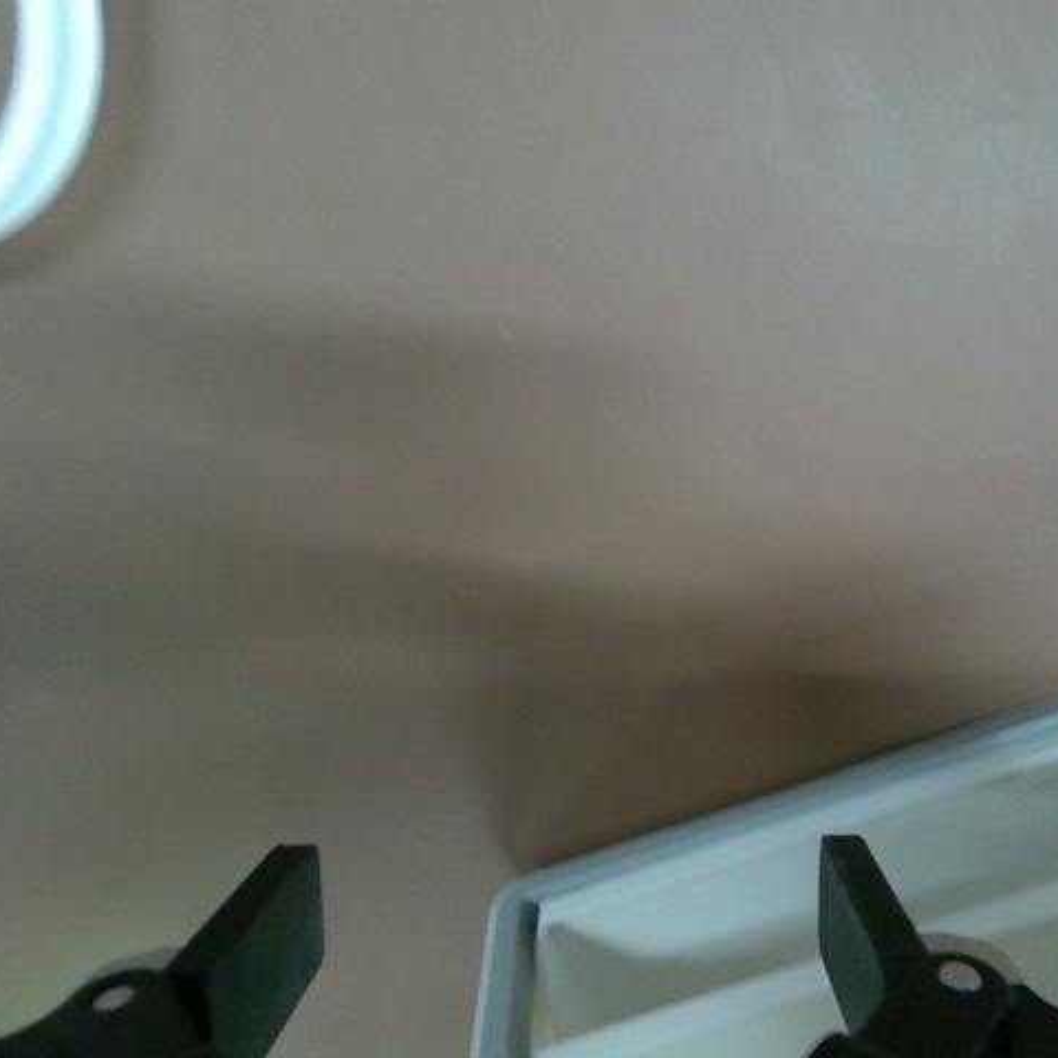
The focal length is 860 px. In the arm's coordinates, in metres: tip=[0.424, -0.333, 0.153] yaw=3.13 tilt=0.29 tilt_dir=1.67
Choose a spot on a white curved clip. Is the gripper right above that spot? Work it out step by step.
White curved clip: at (31, 155)
Going straight down, the gripper lands at: (583, 550)
Gap right in the picture ≈ -0.152 m
Gap up in the picture ≈ 0.135 m
Picture right, in the arm's axes = (cos(yaw), sin(yaw)) = (cos(3.13), sin(3.13)) = (-1.000, 0.012)
Picture up, in the arm's axes = (-sin(yaw), cos(yaw)) = (-0.012, -1.000)
Move = gap right × picture right + gap up × picture up = -0.152 × (-1.000, 0.012) + 0.135 × (-0.012, -1.000) = (0.150, -0.137) m
New position = tip + move = (0.424, -0.333) + (0.150, -0.137) = (0.574, -0.470) m
Distance to move = √(0.150² + (-0.137)²) = 0.203 m
Lined up (within 0.02 m)? 0.203 ≥ 0.02, so no
